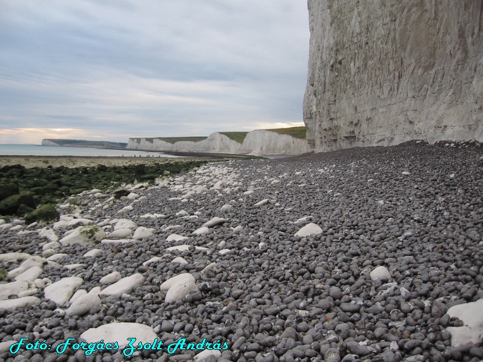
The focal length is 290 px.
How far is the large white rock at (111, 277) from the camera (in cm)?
328.5
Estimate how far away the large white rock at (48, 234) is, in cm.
534.8
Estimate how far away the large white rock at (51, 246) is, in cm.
460.9
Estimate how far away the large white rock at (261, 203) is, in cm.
601.8
